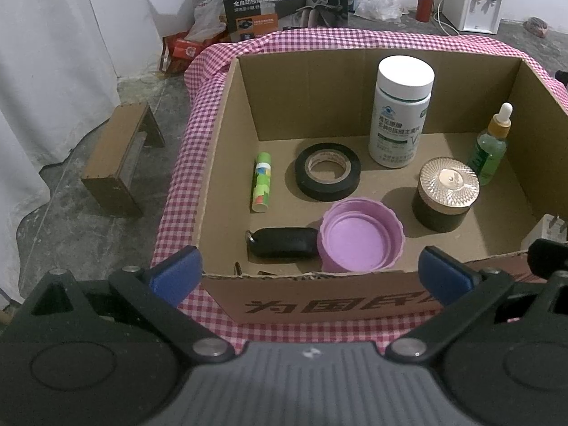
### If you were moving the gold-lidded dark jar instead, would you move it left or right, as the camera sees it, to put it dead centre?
left

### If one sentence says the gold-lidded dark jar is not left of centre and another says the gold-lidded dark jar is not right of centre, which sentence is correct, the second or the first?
the first

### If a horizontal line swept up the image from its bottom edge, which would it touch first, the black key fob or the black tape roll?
the black key fob

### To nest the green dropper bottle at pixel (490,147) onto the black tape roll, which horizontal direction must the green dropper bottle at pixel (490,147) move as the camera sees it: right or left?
left

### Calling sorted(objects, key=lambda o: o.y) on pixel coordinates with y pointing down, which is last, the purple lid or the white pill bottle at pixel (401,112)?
the purple lid

